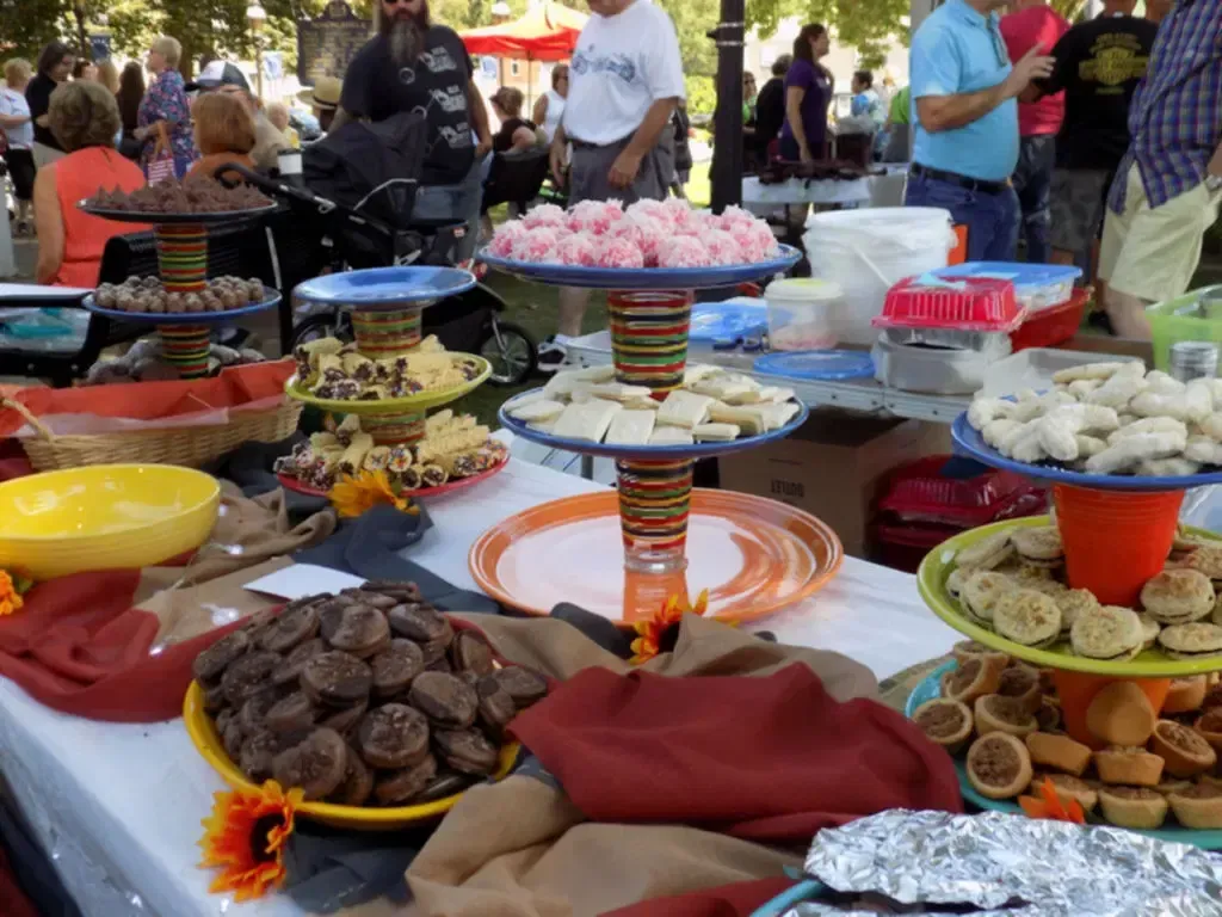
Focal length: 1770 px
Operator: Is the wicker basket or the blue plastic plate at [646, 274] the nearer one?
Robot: the blue plastic plate
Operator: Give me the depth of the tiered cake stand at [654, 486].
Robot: 160 centimetres
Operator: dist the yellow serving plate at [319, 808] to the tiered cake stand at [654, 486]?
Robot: 50 centimetres
